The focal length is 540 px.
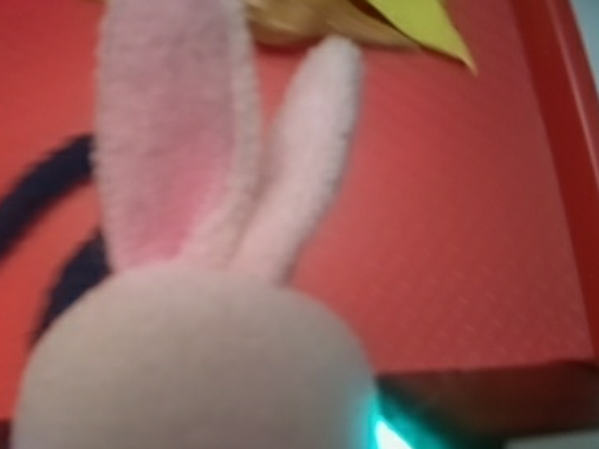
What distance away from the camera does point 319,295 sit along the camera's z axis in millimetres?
232

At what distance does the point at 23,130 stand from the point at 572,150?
234mm

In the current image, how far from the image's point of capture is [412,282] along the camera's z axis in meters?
0.235

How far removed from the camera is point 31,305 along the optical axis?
219mm

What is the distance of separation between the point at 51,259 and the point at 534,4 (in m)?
0.232

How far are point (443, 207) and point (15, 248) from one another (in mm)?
187

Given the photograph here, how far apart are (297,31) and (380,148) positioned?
6.0 cm

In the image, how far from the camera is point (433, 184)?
0.786 ft

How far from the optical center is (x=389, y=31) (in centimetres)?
23.7

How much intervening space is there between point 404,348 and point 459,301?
31 mm

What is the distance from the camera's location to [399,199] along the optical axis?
9.36 inches

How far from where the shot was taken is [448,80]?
0.244 metres

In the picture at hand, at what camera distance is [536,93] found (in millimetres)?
246

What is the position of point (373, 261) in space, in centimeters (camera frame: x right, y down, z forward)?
(3.2, 1.5, 23.5)

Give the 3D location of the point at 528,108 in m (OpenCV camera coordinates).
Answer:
(0.098, -0.050, 0.246)

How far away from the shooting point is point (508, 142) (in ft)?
0.800

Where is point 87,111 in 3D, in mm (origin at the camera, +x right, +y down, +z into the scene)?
(-92, -51, 229)

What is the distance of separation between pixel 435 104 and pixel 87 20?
157mm
